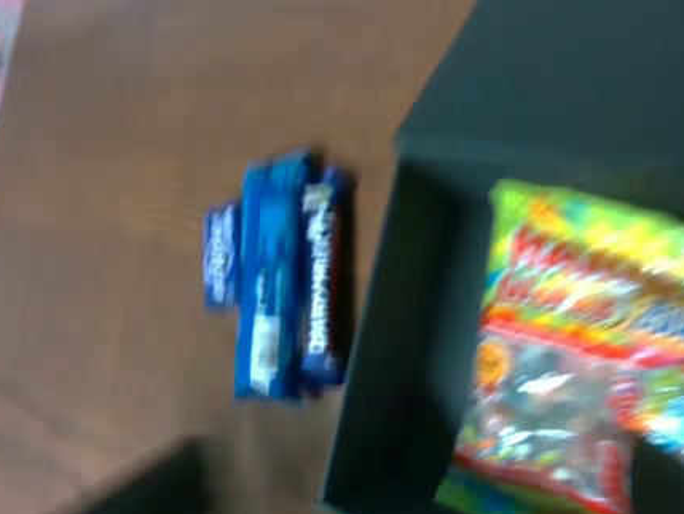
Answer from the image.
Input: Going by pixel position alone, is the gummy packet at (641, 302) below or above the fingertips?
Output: Above
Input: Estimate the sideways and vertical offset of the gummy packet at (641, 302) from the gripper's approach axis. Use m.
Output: Right by 0.109 m, down by 0.037 m
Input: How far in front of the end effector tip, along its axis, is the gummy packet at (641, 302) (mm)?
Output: 147 mm
